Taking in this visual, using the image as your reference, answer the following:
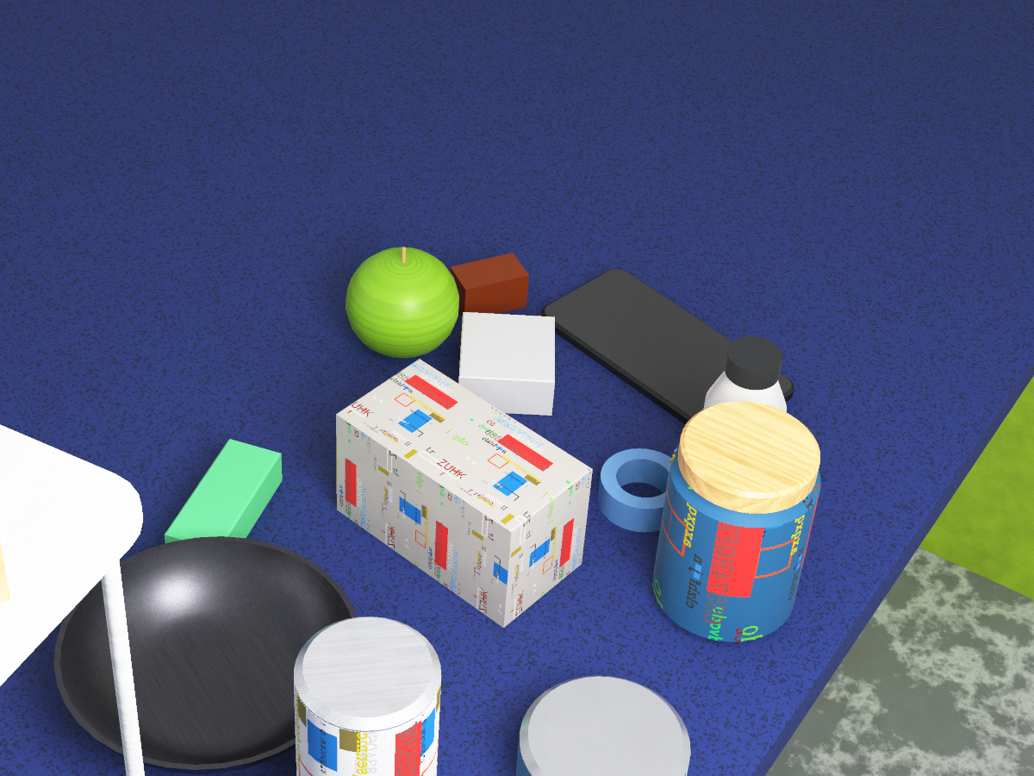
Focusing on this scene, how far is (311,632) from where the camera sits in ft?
3.271

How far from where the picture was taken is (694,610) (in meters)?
1.013

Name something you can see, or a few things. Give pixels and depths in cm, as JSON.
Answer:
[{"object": "block", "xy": [491, 284], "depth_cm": 121.0}]

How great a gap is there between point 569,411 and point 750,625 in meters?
0.208

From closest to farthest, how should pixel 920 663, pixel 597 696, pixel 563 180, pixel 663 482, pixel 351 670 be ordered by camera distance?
1. pixel 351 670
2. pixel 597 696
3. pixel 663 482
4. pixel 563 180
5. pixel 920 663

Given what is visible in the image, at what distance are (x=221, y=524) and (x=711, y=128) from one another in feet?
1.802

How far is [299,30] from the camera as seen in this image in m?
1.477

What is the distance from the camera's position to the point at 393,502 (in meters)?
1.041

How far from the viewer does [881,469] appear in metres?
1.139

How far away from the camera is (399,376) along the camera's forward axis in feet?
3.485

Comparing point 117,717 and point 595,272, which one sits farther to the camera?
point 595,272

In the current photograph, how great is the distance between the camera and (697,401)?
1.163 metres

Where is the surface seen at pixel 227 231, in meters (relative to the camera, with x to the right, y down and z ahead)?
(-0.196, -0.106, 1.278)

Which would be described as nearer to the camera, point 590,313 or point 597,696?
point 597,696

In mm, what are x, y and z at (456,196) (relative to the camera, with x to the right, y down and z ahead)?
(-43, -134, 1324)

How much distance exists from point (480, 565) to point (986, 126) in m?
0.634

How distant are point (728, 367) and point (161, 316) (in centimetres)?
38.8

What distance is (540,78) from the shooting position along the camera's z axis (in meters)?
1.445
